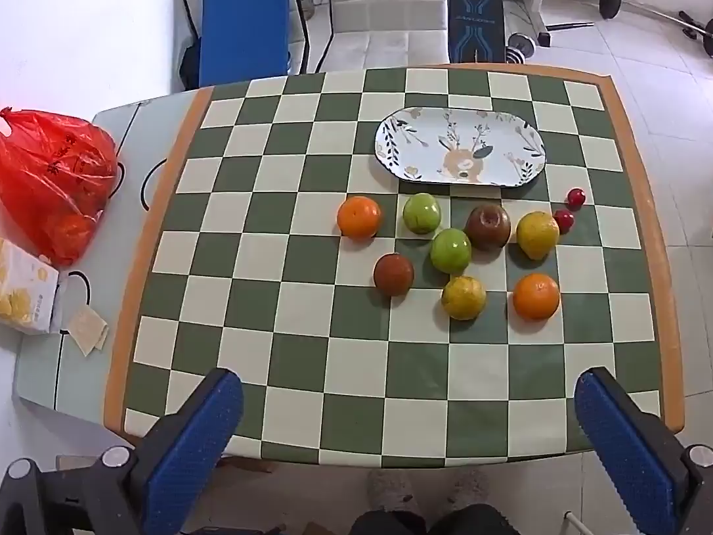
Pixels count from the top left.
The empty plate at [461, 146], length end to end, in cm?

28.4 cm.

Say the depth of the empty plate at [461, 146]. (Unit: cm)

64.8 cm.

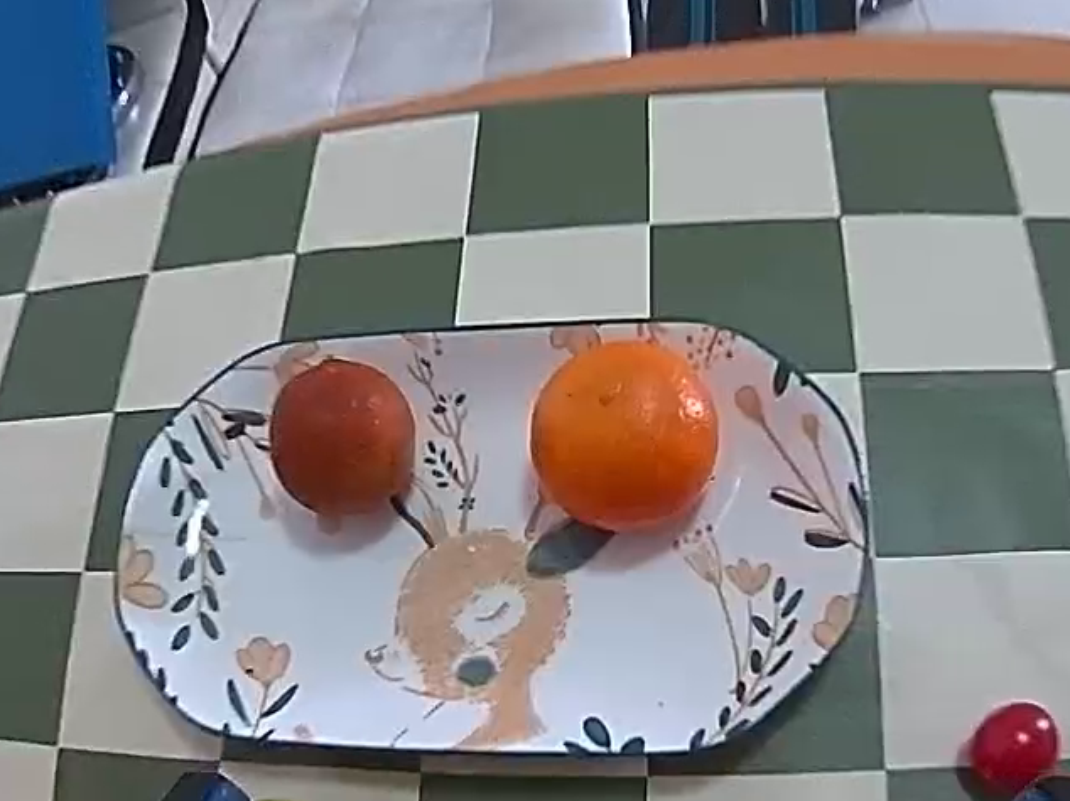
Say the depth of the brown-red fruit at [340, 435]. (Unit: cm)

34.6 cm.

